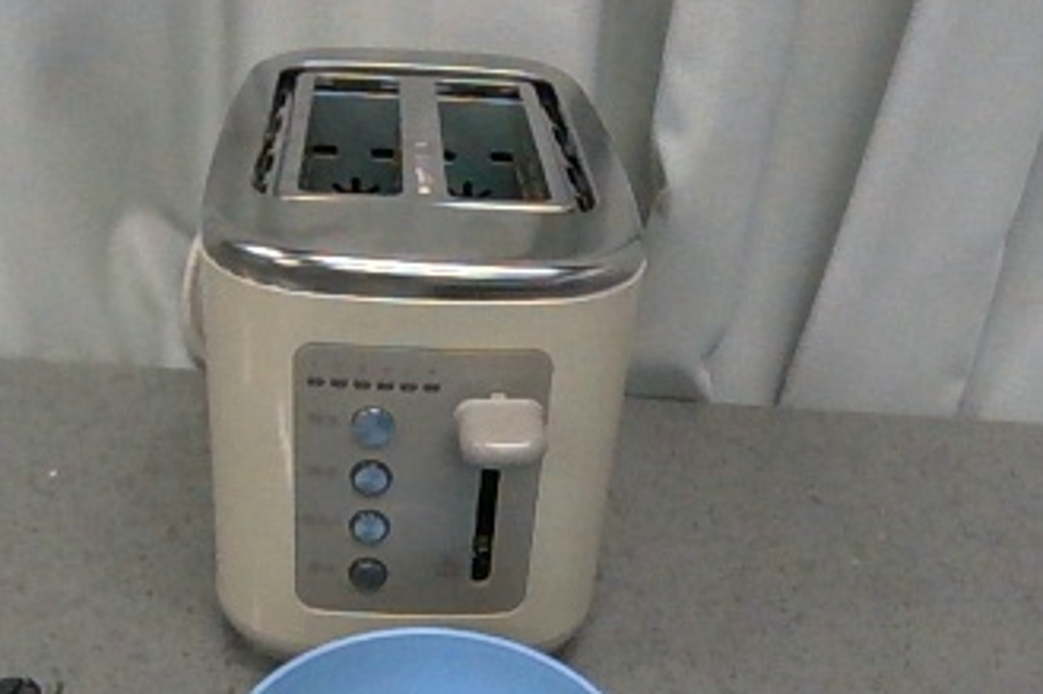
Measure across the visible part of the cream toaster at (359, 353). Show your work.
Real span ~ 15.0 cm
Endpoints: (194, 353), (626, 353)
Span in pixels = 626 - 194 = 432 px
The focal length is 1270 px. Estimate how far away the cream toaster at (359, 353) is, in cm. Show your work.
Depth = focal length * real span / span in pixels = 1270 * 15.0 / 432 = 44.1 cm
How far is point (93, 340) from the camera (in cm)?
71.3
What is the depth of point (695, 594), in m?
0.566
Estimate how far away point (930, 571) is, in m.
0.593
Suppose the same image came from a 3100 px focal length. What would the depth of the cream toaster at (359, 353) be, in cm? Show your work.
Depth = focal length * real span / span in pixels = 3100 * 15.0 / 432 = 107.6 cm
